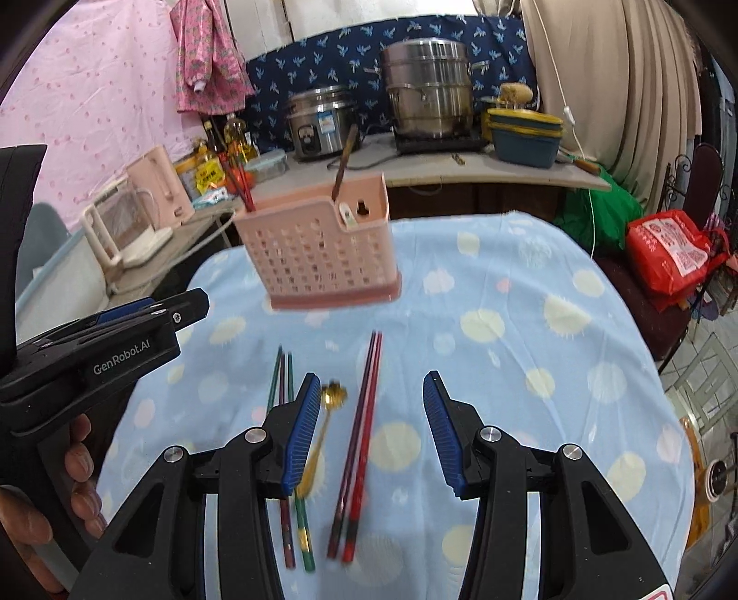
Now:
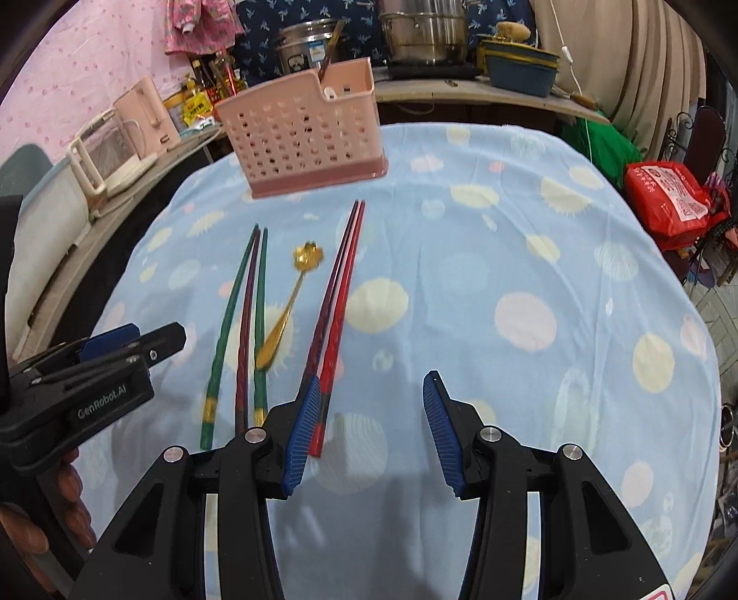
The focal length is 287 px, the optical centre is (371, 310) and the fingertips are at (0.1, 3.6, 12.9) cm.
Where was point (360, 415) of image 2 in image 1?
[383, 536]
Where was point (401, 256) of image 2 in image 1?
[415, 399]
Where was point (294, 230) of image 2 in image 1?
[317, 358]
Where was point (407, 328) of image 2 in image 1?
[419, 465]
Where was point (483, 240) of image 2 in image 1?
[488, 379]
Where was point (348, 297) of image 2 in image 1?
[370, 437]
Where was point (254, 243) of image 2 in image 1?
[280, 368]
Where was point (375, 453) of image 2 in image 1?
[394, 562]
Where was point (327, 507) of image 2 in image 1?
[356, 595]
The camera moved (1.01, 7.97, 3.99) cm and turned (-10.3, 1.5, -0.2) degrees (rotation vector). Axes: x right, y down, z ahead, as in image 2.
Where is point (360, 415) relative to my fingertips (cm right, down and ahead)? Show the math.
In image 1: (383, 536)
Lens distortion: too large to triangulate
Depth by eye: about 16.1 cm
Right of the camera: about -0.6 cm
Down from the camera: about 6.2 cm
Offset = (right, down, depth) - fingertips = (-0.6, 6.2, 16.1) - (0.1, 3.6, 12.9) = (-0.7, 2.6, 3.2) cm
Would closing now pinch that exact spot? no
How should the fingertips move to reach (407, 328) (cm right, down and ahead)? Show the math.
In image 1: (419, 465)
Lens distortion: too large to triangulate
Depth by eye: about 19.0 cm
Right of the camera = (x - centre x) * depth / focal length = (407 - 371) * 19.0 / 287 = 2.4 cm
Down from the camera = (y - centre y) * depth / focal length = (328 - 310) * 19.0 / 287 = 1.2 cm
Offset = (right, down, depth) - fingertips = (2.4, 1.2, 19.0) - (0.1, 3.6, 12.9) = (2.3, -2.4, 6.1) cm
Would closing now pinch that exact spot? no
